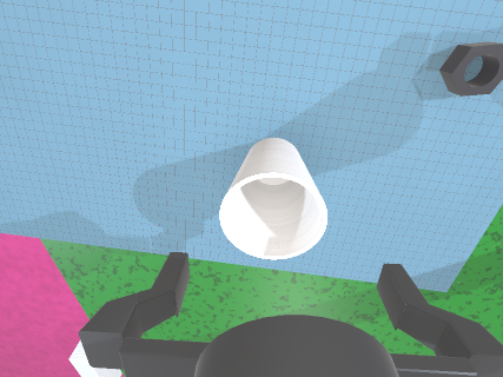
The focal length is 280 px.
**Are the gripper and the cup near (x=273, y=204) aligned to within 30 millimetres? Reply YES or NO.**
YES.

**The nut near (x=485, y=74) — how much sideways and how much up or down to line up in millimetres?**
143 millimetres right / 88 millimetres up.

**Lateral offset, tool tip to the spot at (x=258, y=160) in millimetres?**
15 millimetres left.

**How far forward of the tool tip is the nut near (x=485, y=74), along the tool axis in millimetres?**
Approx. 99 millimetres.

